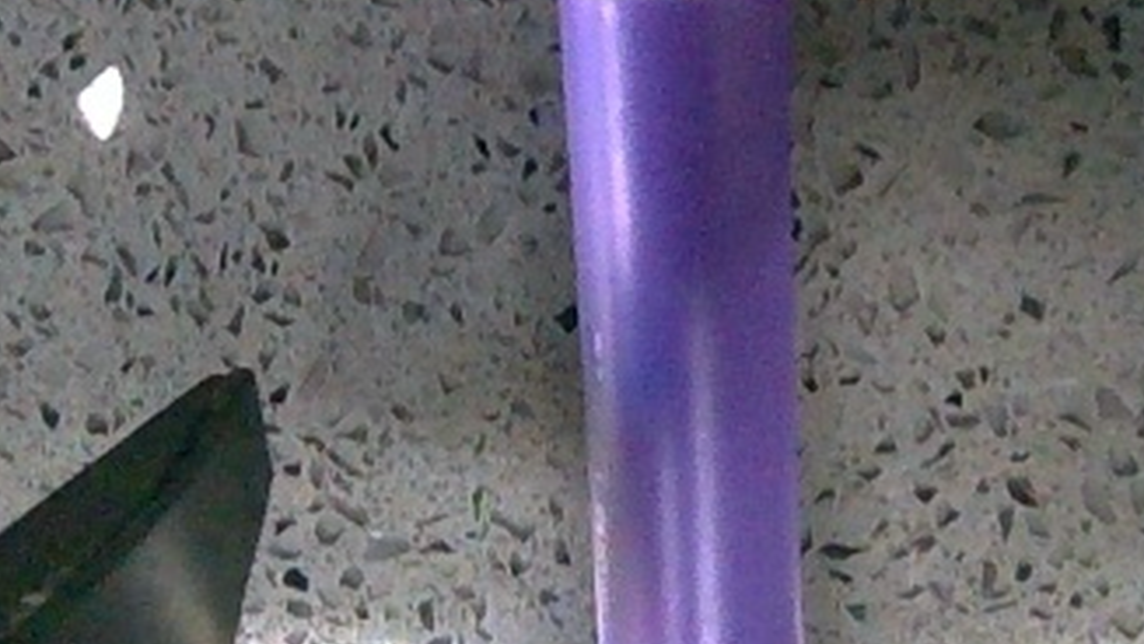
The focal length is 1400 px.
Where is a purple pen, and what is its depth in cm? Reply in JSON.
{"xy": [676, 12], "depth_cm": 9.0}
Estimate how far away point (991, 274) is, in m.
0.102
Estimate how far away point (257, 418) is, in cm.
10.3
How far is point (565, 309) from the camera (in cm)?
10.5
